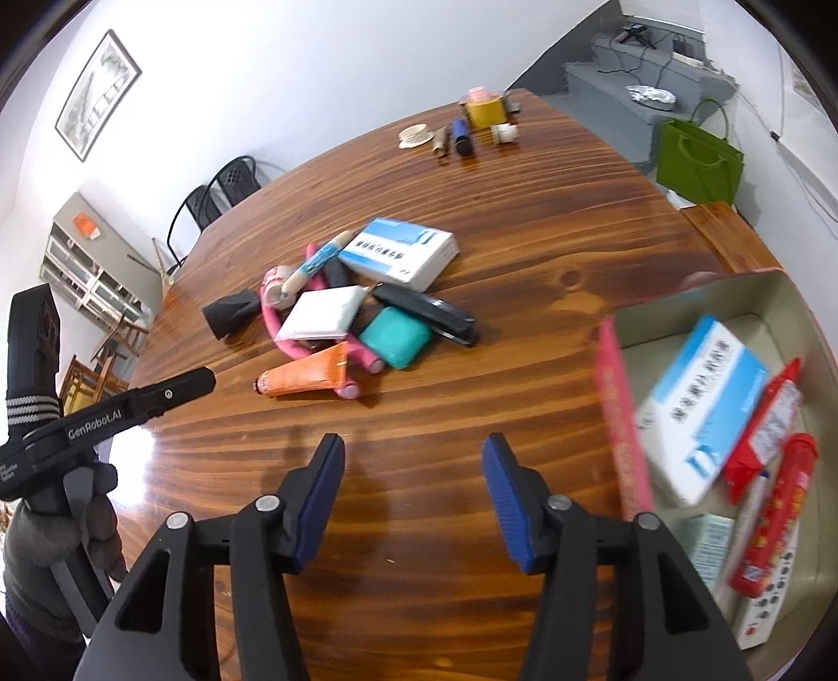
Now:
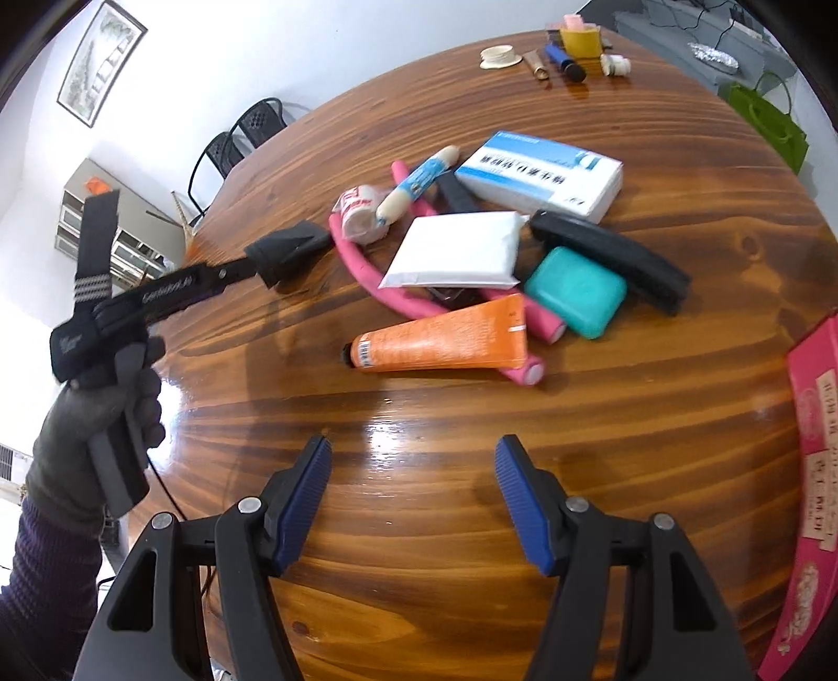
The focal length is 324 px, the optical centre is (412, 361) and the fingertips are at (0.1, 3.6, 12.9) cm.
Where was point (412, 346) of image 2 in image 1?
[287, 377]
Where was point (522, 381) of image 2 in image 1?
[343, 396]
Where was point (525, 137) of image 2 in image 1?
[391, 221]
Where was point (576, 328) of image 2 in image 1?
[388, 362]
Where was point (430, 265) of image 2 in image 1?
[301, 326]
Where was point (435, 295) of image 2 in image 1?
[308, 345]
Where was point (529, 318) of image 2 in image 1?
[354, 356]
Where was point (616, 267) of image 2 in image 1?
[421, 318]
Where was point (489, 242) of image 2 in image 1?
[334, 309]
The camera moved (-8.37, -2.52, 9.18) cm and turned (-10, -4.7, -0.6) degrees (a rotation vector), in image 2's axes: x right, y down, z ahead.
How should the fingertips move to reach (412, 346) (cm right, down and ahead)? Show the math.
Same point in image 1: (287, 377)
Lens distortion: too large to triangulate
Depth ≈ 17.3 cm
Right of the camera = (x - centre x) · depth / focal length = (412 - 412) · 17.3 / 324 = 0.0 cm
Down from the camera = (y - centre y) · depth / focal length = (346 - 361) · 17.3 / 324 = -0.8 cm
Offset = (right, down, depth) - fingertips = (0.0, -0.8, 17.3) - (0.1, 3.6, 12.9) = (-0.1, -4.4, 4.4) cm
Is that point where the fingertips would close? no
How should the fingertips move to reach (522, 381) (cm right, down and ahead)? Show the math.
Same point in image 1: (343, 396)
Lens distortion: small
With the camera's turn undone = (343, 396) rotated by (10, 4.7, 0.6) degrees = (371, 339)
Disparity in x = 371 - 522 = -151 px
Pixels from centre = 371 - 412 = -41 px
Depth = (focal length · move right - pixels from centre · move ahead) / disparity = (324 · (-8.37) - (-41) · 9.18) / (-151) = (-2711.88 - (-376.38)) / (-151) = -2335.5 / (-151) = 15.5 cm
Right of the camera ≈ 5.5 cm
Down from the camera ≈ 1.0 cm
Offset = (right, down, depth) - fingertips = (5.5, 1.0, 15.5) - (0.1, 3.6, 12.9) = (5.4, -2.6, 2.6) cm
Is that point where the fingertips would close? no
